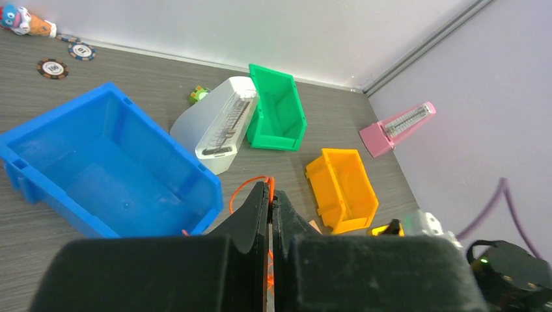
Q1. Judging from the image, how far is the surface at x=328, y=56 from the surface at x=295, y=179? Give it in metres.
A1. 0.391 m.

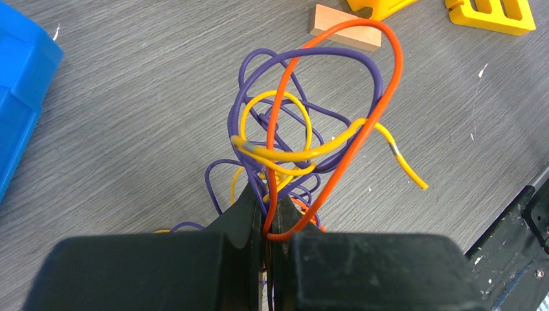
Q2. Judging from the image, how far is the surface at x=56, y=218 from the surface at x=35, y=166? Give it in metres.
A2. 0.039 m.

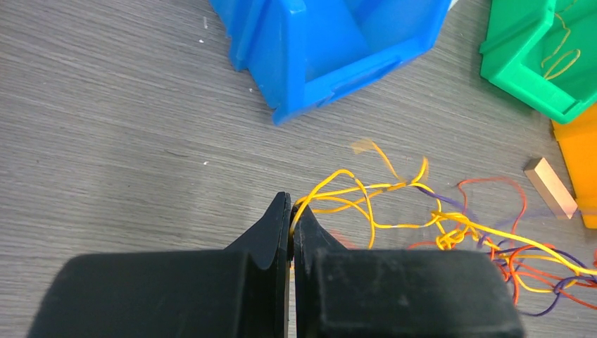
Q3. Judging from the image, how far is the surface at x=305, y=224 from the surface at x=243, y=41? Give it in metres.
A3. 0.154 m.

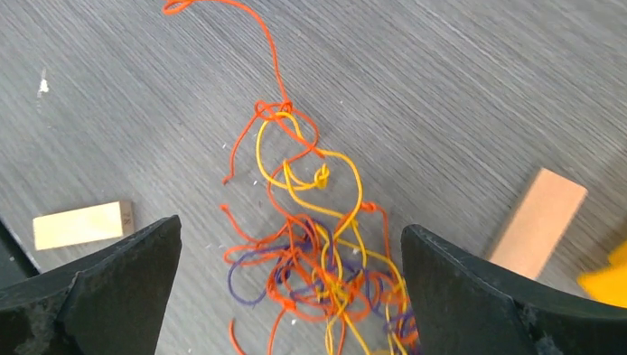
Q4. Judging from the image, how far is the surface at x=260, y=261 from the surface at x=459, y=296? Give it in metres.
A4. 0.179 m.

